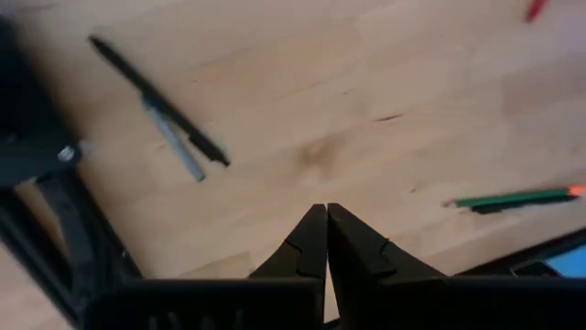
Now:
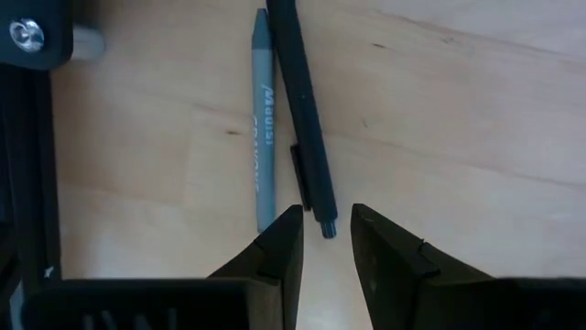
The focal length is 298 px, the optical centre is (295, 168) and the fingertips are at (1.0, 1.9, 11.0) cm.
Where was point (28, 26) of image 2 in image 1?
[65, 151]
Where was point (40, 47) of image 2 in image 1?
[72, 156]
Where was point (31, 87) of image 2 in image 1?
[72, 175]
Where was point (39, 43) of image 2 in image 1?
[71, 155]
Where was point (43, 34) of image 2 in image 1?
[71, 151]
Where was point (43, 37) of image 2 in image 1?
[72, 152]
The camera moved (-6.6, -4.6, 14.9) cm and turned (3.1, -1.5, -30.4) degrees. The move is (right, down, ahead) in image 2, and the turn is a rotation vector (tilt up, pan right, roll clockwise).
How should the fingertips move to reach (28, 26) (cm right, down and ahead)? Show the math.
In image 1: (65, 151)
Lens distortion: small
Corrected for the turn = (65, 151) rotated by (-3.1, 1.5, 30.4) degrees = (114, 58)
Shift in x = 114 - 28 = 86 px
Pixels from centre = 114 - 295 = -181 px
Depth = (focal length · move right - pixels from centre · move ahead) / shift = (298 · (-6.6) - (-181) · 14.9) / 86 = (-1966.8 - (-2696.9)) / 86 = 730.1 / 86 = 8.5 cm
Right of the camera = (x - centre x) · depth / focal length = (28 - 295) · 8.5 / 298 = -7.6 cm
Down from the camera = (y - centre y) · depth / focal length = (26 - 168) · 8.5 / 298 = -4.1 cm
Offset = (right, down, depth) - fingertips = (-7.6, -4.1, 8.5) - (1.0, 1.9, 11.0) = (-8.6, -6.0, -2.5) cm
Between the fingers? no
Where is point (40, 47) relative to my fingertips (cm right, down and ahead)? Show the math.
In image 1: (72, 156)
Lens distortion: small
Corrected for the turn = (72, 156) rotated by (-3.1, 1.5, 30.4) degrees = (117, 65)
Shift in x = 117 - 40 = 77 px
Pixels from centre = 117 - 295 = -178 px
Depth = (focal length · move right - pixels from centre · move ahead) / shift = (298 · (-6.6) - (-178) · 14.9) / 77 = (-1966.8 - (-2652.2)) / 77 = 685.4 / 77 = 8.9 cm
Right of the camera = (x - centre x) · depth / focal length = (40 - 295) · 8.9 / 298 = -7.6 cm
Down from the camera = (y - centre y) · depth / focal length = (47 - 168) · 8.9 / 298 = -3.6 cm
Offset = (right, down, depth) - fingertips = (-7.6, -3.6, 8.9) - (1.0, 1.9, 11.0) = (-8.6, -5.5, -2.1) cm
Between the fingers? no
